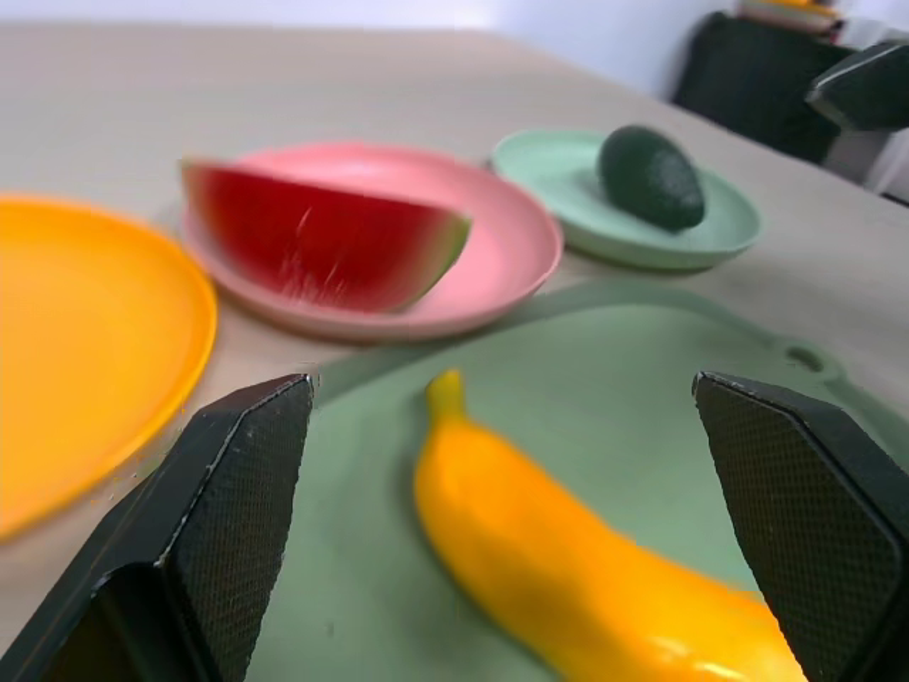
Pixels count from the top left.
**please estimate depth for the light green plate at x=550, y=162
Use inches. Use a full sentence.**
The light green plate at x=550, y=162 is at a depth of 17.4 inches.

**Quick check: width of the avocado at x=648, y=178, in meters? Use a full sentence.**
The avocado at x=648, y=178 has a width of 0.055 meters.

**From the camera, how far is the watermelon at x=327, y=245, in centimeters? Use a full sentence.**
The watermelon at x=327, y=245 lies at roughly 24.5 centimeters from the camera.

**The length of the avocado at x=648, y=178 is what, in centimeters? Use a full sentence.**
At its longest, the avocado at x=648, y=178 measures roughly 8.2 centimeters.

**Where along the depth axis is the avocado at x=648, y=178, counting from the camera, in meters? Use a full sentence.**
From where the picture was taken, the avocado at x=648, y=178 is about 0.382 meters away.

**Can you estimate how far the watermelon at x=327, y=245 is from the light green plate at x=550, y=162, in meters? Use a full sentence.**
A string stretched from the light green plate at x=550, y=162 to the watermelon at x=327, y=245 would measure 0.258 meters.

